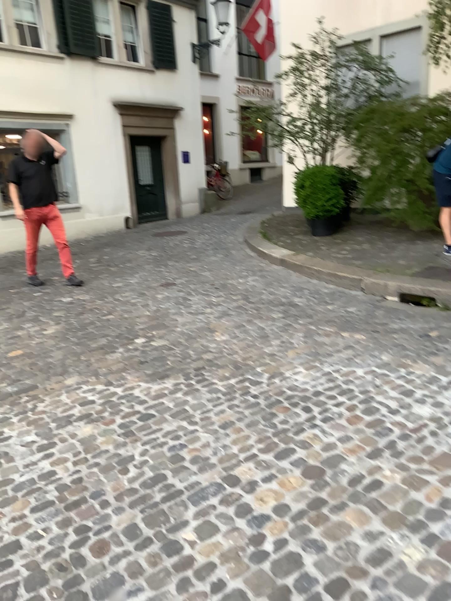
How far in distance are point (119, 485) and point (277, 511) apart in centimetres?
75

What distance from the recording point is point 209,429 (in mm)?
2758

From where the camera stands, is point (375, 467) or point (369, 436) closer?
point (375, 467)

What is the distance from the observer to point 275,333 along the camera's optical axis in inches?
162

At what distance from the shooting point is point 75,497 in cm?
228

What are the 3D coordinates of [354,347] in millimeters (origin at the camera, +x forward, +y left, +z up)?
(3705, -948, -360)

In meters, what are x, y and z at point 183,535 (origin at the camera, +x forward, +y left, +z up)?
(2.00, 0.17, -0.95)

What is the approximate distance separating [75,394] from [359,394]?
181 cm

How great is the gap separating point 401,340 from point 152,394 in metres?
1.90

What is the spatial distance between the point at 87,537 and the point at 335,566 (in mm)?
990

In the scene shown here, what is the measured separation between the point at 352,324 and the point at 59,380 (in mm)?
2371

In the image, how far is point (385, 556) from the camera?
1832 mm

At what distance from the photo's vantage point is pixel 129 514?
7.05 ft

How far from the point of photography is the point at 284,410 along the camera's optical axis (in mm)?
2887

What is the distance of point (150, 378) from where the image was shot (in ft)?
11.3

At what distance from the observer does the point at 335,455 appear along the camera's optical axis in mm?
2432

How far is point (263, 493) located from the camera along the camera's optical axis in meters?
2.21

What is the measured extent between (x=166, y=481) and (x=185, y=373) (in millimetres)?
1187

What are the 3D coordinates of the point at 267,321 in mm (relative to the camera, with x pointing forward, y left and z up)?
(4410, -364, -202)
